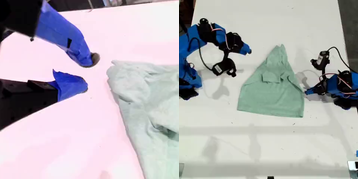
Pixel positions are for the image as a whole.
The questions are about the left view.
Prompt: What's the depth to the spot at pixel (116, 63)?
Response: 8.9 inches

Prompt: What's the depth to the spot at pixel (70, 63)?
Response: 12.0 inches

Prompt: What's the depth to the spot at pixel (177, 112)?
Response: 5.9 inches

Prompt: What's the depth to the spot at pixel (177, 150)?
Response: 5.5 inches

Prompt: What's the depth to the spot at pixel (178, 133)?
Response: 5.5 inches

Prompt: What's the depth to the spot at pixel (160, 151)?
Response: 5.7 inches

Prompt: Guess how far the spot at pixel (177, 165) is from the lens.
Response: 5.3 inches

